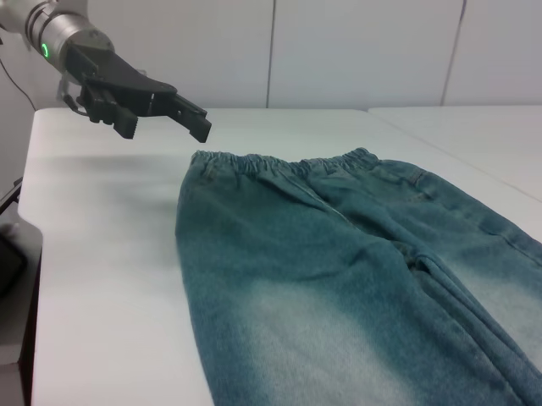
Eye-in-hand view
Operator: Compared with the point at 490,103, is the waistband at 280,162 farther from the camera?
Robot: no
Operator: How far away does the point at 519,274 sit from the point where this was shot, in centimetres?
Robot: I'd say 46.5 cm.
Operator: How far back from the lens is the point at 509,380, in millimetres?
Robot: About 315 mm from the camera.
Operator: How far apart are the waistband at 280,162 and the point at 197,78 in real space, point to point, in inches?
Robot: Just about 15.3 in.
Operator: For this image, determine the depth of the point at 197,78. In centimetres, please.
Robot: Depth: 92.3 cm.
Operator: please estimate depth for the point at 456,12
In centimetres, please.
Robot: I'd say 101.7 cm.
